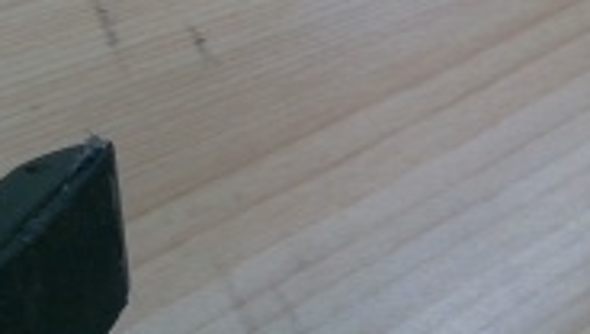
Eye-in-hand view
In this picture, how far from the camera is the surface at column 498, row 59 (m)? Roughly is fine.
0.19 m
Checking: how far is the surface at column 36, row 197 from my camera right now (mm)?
80 mm
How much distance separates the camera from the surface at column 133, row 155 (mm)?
175 mm
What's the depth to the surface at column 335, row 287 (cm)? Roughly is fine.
16 cm
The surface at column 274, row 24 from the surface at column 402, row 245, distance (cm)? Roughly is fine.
8 cm
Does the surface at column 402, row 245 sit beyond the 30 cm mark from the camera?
No
